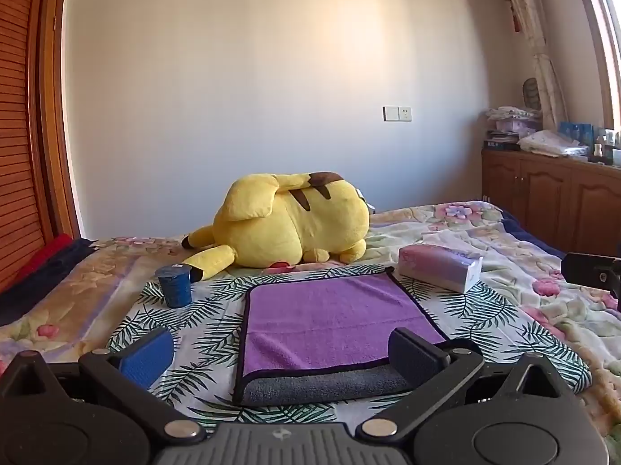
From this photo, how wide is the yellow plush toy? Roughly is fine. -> 208 millimeters
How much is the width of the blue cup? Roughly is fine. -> 56 millimeters
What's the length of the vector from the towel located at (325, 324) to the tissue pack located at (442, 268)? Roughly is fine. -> 250 millimeters
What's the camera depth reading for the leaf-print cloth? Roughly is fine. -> 475 millimeters
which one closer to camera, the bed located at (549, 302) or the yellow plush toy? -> the bed
